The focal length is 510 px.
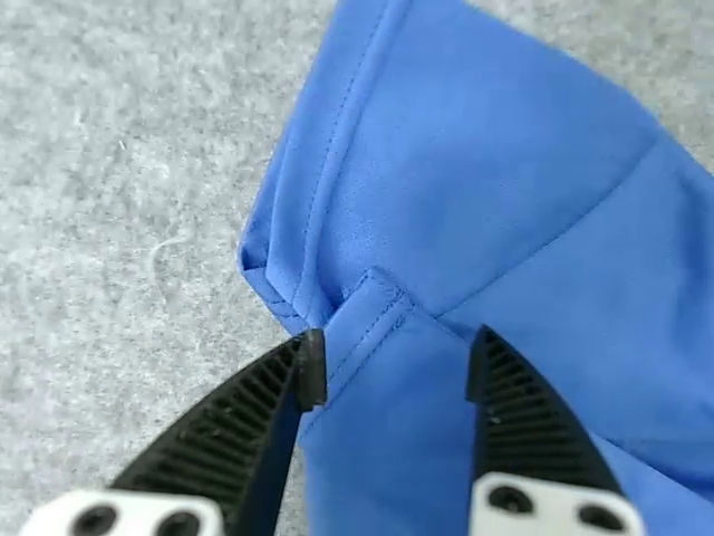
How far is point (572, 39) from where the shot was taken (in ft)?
0.496

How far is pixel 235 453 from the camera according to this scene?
0.088 meters

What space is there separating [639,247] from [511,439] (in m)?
0.099

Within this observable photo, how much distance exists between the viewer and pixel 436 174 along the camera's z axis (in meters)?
0.156

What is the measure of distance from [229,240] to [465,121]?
8.5 cm

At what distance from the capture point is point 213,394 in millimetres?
102

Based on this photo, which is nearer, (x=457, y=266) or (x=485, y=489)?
(x=485, y=489)

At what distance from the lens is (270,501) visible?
0.316ft

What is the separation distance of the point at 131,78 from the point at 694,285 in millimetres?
184

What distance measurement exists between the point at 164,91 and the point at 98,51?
0.86 inches

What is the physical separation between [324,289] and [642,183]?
4.11 inches

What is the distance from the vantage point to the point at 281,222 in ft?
0.521

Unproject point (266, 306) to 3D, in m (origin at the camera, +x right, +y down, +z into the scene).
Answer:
(-0.027, 0.016, 0.178)

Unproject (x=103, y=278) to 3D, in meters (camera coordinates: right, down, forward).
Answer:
(-0.080, 0.005, 0.169)

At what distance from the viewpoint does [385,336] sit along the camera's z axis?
15.0cm

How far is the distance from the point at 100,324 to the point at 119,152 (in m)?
0.059

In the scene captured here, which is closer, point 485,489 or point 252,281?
point 485,489

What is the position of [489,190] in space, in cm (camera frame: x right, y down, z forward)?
(4.5, -2.2, 15.6)

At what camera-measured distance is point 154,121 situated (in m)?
0.159

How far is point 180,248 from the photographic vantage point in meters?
0.170
